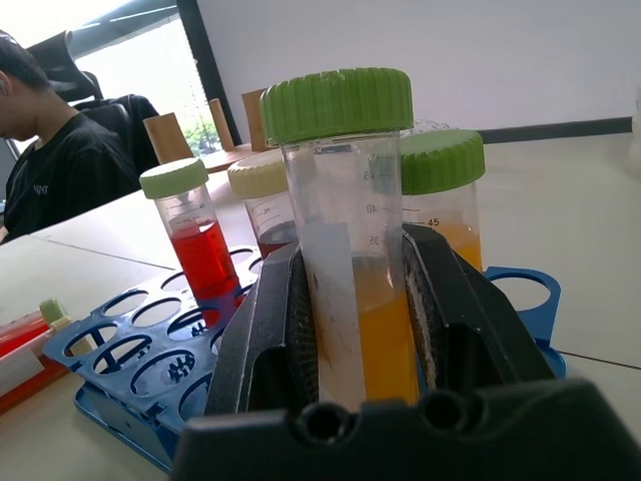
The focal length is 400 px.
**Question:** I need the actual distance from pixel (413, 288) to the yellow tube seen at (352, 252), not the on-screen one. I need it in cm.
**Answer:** 1.5 cm

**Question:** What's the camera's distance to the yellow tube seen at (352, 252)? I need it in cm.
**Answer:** 8.5 cm

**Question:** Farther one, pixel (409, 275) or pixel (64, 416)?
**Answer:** pixel (64, 416)

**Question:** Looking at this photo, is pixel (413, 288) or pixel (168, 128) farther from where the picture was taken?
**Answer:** pixel (168, 128)

